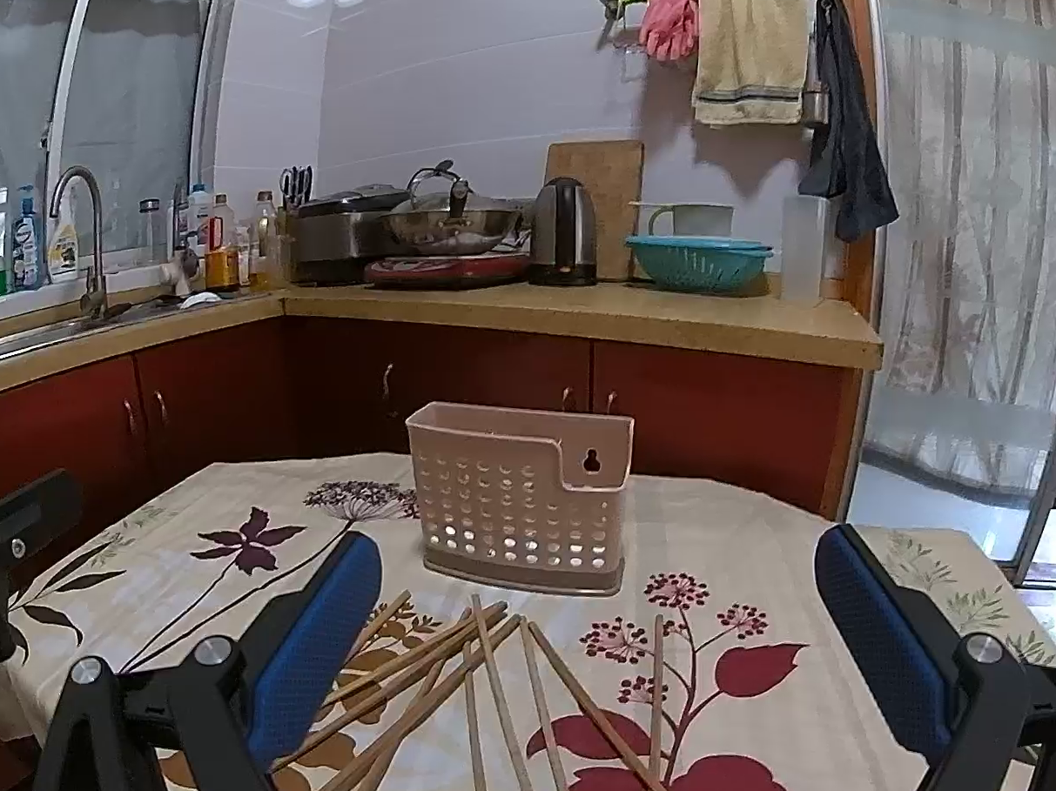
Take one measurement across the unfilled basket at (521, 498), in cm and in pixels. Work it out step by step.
True size: about 16.1 cm
Opposite edges: (507, 589), (522, 409)
Size in pixels = sqrt((522 - 507)^2 + (589 - 409)^2) = 181 px
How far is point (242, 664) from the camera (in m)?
0.063
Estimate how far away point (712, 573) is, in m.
0.473
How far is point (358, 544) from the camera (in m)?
0.102
